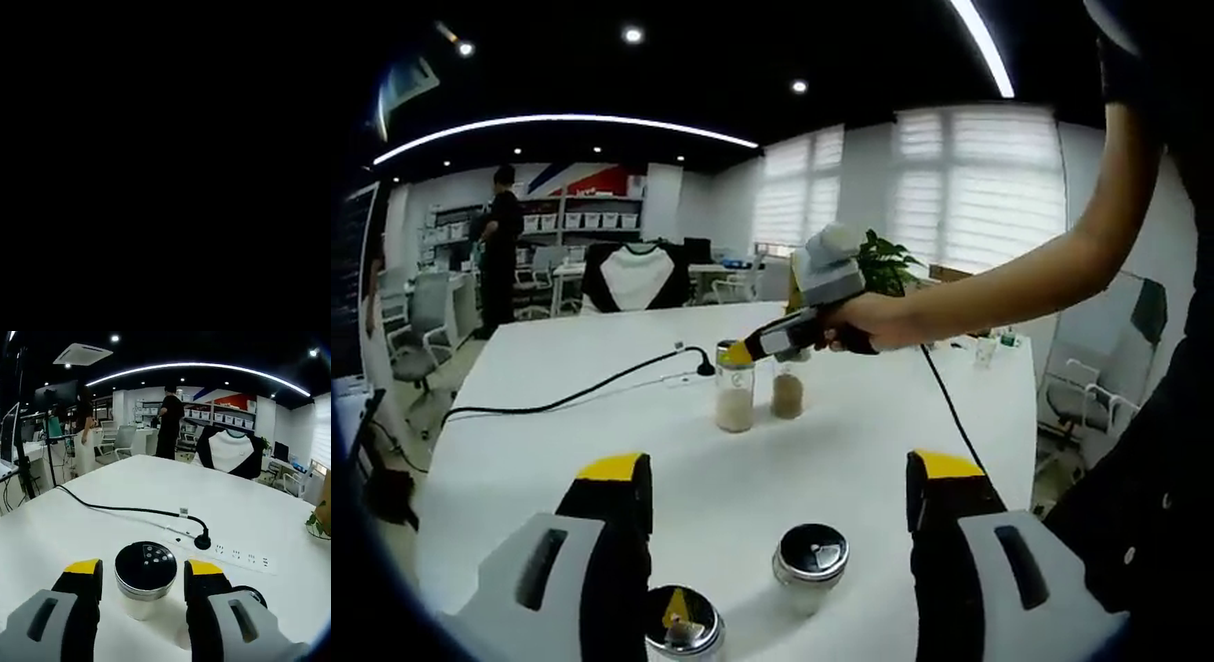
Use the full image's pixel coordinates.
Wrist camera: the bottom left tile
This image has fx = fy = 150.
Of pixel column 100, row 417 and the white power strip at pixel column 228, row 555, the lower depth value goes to the white power strip at pixel column 228, row 555.
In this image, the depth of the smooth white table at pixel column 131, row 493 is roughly 465 mm.
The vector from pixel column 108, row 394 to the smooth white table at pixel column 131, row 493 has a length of 6356 mm.
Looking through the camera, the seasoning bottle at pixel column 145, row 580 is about 99 mm away.
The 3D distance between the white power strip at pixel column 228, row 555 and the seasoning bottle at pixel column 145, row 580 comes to 243 mm.
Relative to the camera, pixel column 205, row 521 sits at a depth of 373 mm.
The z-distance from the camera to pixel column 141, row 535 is 307 mm.
